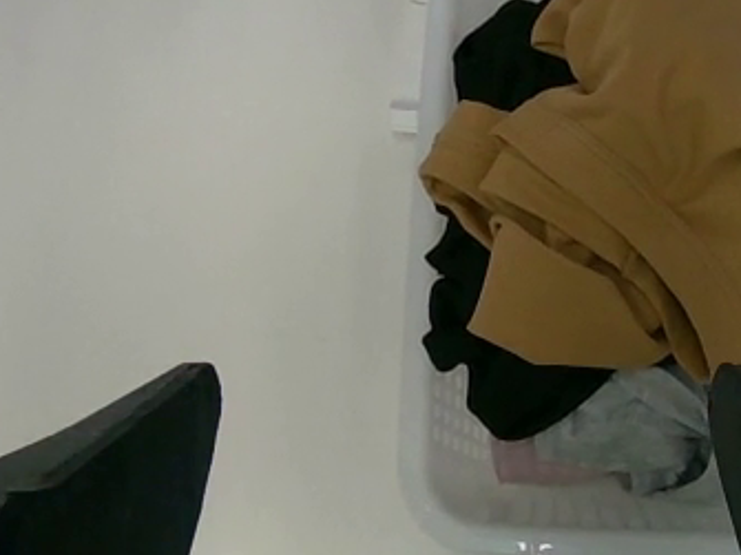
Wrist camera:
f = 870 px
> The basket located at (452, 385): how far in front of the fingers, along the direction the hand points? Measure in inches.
about 5.9 in
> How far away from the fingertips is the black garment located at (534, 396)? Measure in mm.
about 249 mm
